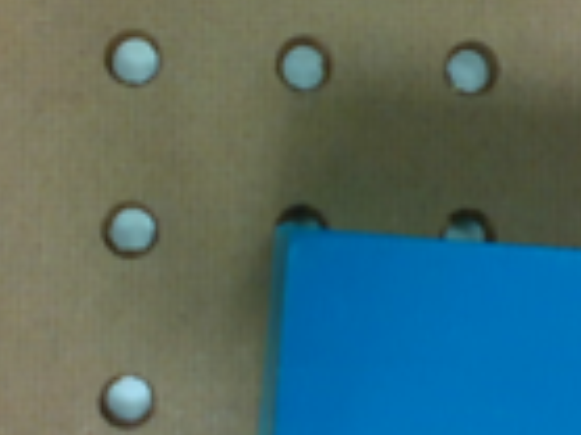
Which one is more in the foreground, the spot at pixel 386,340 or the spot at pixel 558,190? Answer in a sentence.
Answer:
Looking at the spot at pixel 386,340 and the spot at pixel 558,190, what sits nearer the lens is the spot at pixel 386,340.
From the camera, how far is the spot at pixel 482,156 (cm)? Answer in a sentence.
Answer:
Seen from the camera, the spot at pixel 482,156 lies at a depth of 19.4 cm.
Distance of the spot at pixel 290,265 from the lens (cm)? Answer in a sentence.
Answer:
From where the picture was taken, the spot at pixel 290,265 is about 16.1 cm away.
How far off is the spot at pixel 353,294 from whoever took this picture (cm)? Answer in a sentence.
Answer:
Along the camera's viewing axis, the spot at pixel 353,294 is 16.2 cm out.
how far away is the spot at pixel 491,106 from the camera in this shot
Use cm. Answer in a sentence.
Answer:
The estimated depth of the spot at pixel 491,106 from the camera is 19.4 cm.
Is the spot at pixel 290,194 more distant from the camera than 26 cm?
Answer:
no
